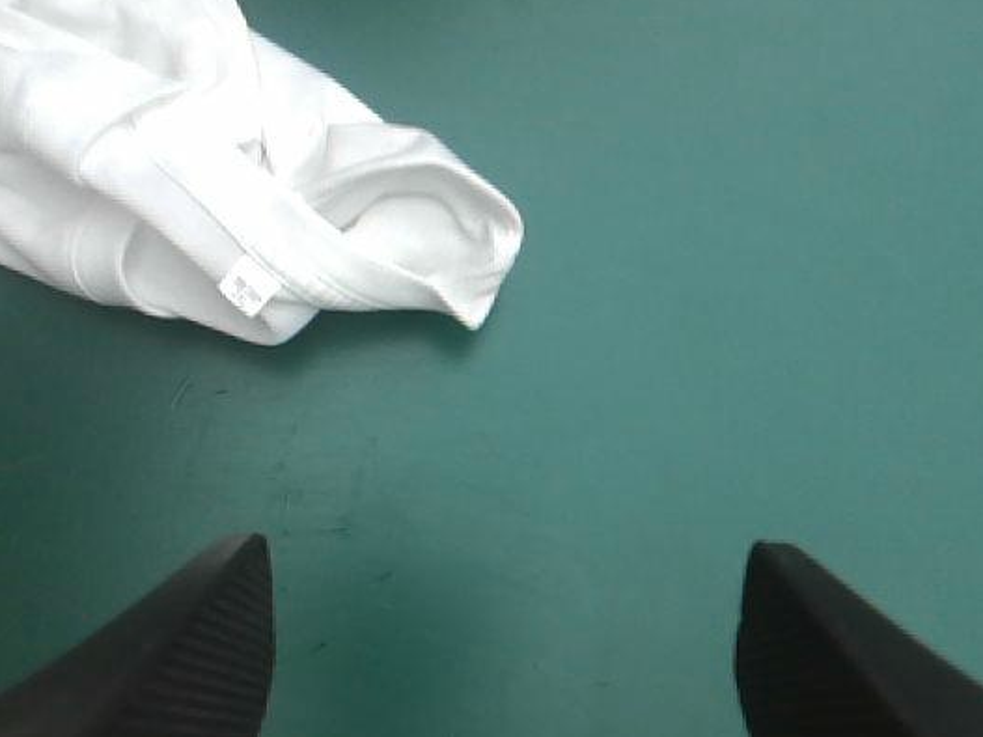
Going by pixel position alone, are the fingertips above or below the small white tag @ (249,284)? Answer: Below
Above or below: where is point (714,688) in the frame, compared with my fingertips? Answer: Below
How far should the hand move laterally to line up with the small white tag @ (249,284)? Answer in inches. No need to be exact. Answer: Left by 3 in
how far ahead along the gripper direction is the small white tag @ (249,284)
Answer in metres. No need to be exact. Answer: 0.20 m
